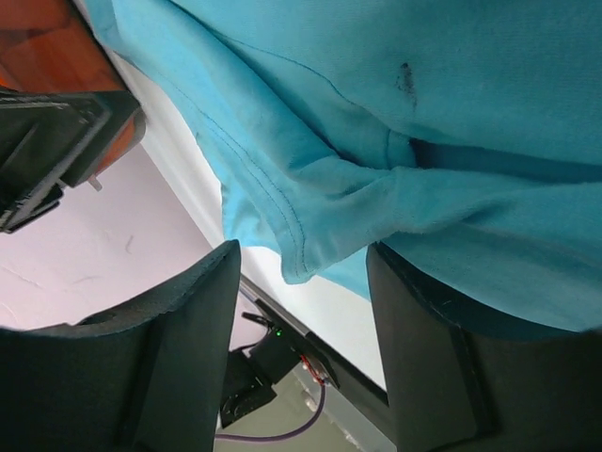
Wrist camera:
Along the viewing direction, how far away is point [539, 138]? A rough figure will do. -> Roughly 74 millimeters.
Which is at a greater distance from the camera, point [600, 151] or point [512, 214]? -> Point [512, 214].
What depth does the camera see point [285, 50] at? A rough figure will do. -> Roughly 124 millimeters.
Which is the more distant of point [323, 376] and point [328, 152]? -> Point [323, 376].
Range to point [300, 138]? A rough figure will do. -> Roughly 131 millimeters.
